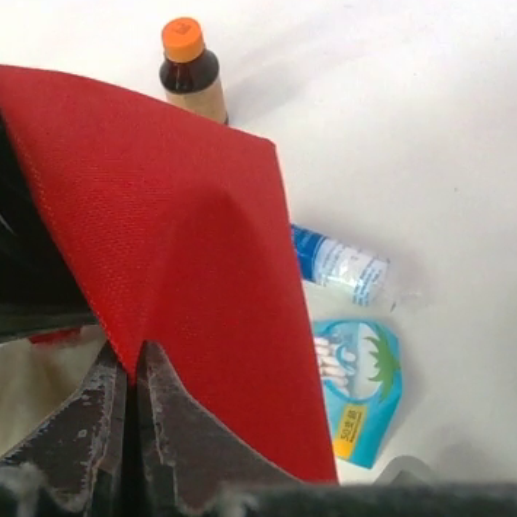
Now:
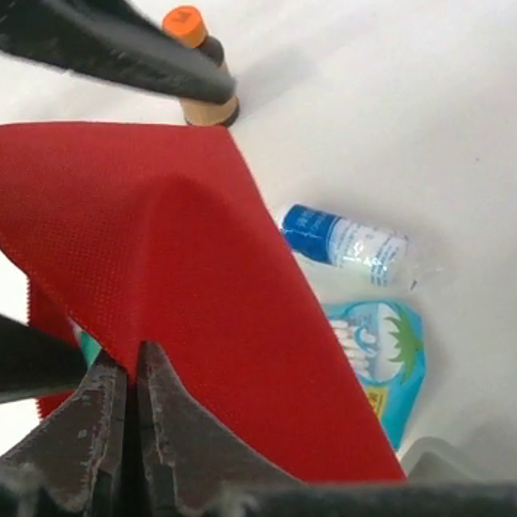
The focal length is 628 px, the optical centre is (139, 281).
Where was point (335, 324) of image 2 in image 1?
[317, 340]
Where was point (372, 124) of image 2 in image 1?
[357, 147]
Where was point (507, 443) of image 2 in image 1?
[475, 464]
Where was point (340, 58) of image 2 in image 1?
[329, 81]
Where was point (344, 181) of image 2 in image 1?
[329, 201]
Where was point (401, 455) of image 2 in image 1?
[377, 472]
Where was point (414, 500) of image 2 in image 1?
on the gripper
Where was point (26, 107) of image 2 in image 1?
hidden
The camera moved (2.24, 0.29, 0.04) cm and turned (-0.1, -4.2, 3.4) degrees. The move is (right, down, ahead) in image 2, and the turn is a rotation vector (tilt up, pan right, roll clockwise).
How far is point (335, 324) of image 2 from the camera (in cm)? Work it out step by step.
In image 1: (317, 340)
Lens distortion: small
With the camera's turn undone = (317, 340) rotated by (0.1, 4.2, -3.4) degrees = (371, 328)
Shift in x = 371 - 335 = 36 px
Pixels from centre = 371 - 139 = 232 px
Depth = (focal length * move right - pixels from centre * move ahead) / shift = (628 * 2.24 - 232 * 0.04) / 36 = (1406.72 - 9.28) / 36 = 1397.44 / 36 = 38.8 cm
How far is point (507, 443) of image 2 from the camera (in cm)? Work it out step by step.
In image 1: (475, 464)
Lens distortion: small
With the camera's turn undone = (475, 464) rotated by (0.1, 4.2, -3.4) degrees = (547, 448)
Shift in x = 547 - 507 = 40 px
Pixels from centre = 547 - 139 = 408 px
Depth = (focal length * move right - pixels from centre * move ahead) / shift = (628 * 2.24 - 408 * 0.04) / 40 = (1406.72 - 16.32) / 40 = 1390.4 / 40 = 34.8 cm
